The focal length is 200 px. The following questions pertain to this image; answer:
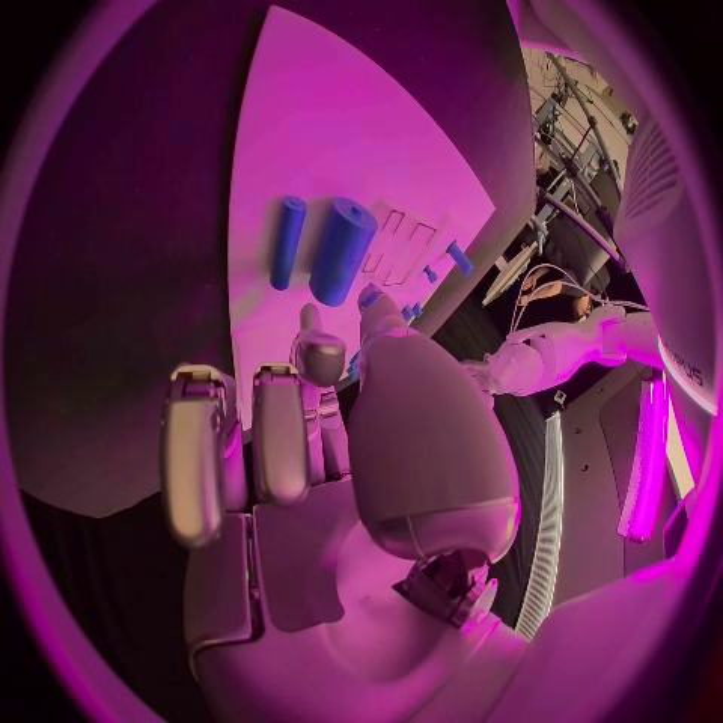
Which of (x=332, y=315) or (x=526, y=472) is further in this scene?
(x=526, y=472)

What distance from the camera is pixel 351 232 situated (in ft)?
0.353

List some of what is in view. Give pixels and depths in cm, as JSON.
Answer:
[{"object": "board", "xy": [377, 137], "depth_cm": 9.6}, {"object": "peg", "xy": [286, 240], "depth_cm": 10.2}, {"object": "cylinder", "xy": [342, 249], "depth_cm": 11.5}]

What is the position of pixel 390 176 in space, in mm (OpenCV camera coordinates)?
(26, -109, 125)

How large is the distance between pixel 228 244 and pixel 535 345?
1.554 ft

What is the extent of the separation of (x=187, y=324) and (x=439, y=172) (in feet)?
0.746

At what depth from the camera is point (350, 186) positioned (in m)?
0.114

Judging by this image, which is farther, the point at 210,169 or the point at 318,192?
the point at 318,192

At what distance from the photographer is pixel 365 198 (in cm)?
12.9

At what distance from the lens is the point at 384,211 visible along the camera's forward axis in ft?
0.458

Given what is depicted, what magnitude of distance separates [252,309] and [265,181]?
79 millimetres

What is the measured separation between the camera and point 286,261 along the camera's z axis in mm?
112

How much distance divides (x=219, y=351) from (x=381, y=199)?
0.166 metres

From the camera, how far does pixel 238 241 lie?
9.6 cm

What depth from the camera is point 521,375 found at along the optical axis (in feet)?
0.993

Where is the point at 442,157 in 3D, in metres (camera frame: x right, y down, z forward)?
(0.075, -0.142, 0.133)

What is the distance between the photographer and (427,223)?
165 millimetres

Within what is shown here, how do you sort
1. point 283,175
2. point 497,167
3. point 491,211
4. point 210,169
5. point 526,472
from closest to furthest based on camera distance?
point 210,169, point 283,175, point 497,167, point 491,211, point 526,472
